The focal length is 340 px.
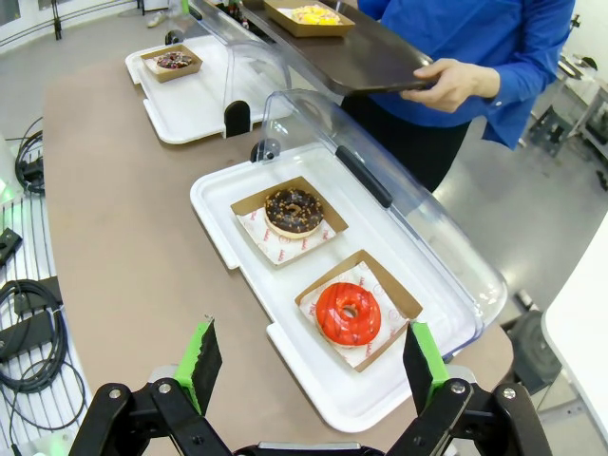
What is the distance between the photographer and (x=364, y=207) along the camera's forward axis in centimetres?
59.8

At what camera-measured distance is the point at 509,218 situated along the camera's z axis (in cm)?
207.5

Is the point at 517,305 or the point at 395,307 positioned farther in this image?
the point at 517,305

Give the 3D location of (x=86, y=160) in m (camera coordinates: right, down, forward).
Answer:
(-0.430, -0.148, 0.574)

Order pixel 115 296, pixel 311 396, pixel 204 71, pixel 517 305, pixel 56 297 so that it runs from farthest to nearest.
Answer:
pixel 517 305 > pixel 204 71 > pixel 56 297 > pixel 115 296 > pixel 311 396

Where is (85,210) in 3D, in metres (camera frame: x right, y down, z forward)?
(-0.380, -0.042, 0.511)

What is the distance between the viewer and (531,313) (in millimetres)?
1164

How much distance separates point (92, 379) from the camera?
0.367 metres

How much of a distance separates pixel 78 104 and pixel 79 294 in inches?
20.54

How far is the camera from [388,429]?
1.289 feet

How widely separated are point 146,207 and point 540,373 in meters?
1.369

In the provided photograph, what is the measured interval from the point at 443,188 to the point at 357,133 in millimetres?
1881

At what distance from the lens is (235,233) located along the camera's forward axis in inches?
20.62

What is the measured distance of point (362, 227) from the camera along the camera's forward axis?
0.576 metres

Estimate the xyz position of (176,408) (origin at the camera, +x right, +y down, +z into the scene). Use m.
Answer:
(-0.035, 0.048, 0.081)

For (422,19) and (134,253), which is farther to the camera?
(422,19)

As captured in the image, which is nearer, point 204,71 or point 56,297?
point 56,297

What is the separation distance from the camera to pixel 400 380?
1.395ft

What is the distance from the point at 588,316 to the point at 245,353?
742mm

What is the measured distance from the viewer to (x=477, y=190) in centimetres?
217.2

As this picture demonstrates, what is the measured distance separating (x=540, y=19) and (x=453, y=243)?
0.503 m

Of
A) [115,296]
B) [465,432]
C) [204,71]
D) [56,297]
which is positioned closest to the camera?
[465,432]

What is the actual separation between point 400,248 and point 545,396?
1.515 metres
